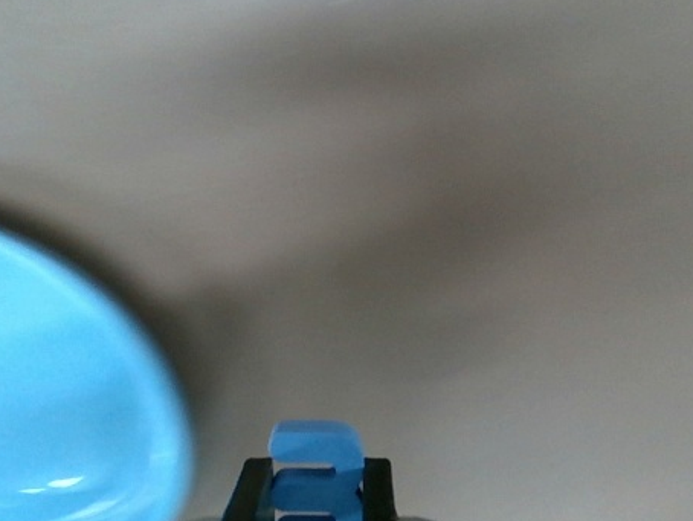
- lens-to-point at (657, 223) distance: 22 centimetres
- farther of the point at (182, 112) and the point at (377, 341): The point at (377, 341)
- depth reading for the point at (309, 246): 22 centimetres
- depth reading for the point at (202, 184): 21 centimetres
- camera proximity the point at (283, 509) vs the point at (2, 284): The point at (283, 509)
